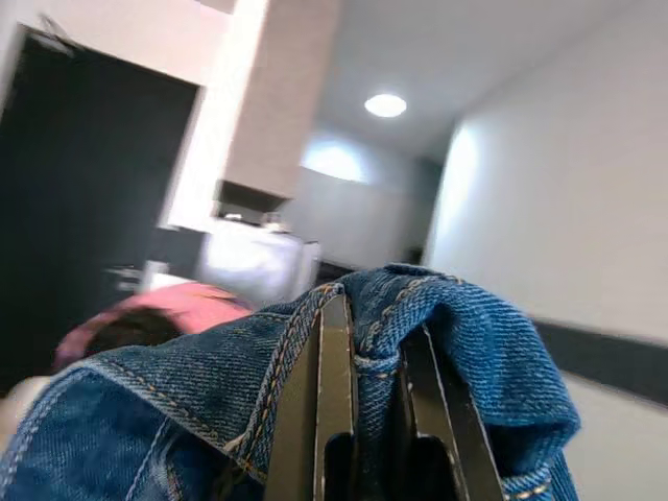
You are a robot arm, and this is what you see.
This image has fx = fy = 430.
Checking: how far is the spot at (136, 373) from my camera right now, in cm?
11.2 cm.
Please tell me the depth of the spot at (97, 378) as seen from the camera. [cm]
11.9 cm.
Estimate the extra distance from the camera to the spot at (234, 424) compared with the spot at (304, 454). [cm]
3.2 cm.
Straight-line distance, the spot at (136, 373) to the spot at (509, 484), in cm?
9.3 cm.
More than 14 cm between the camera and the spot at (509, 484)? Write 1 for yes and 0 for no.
0
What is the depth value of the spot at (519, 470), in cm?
7.9 cm.
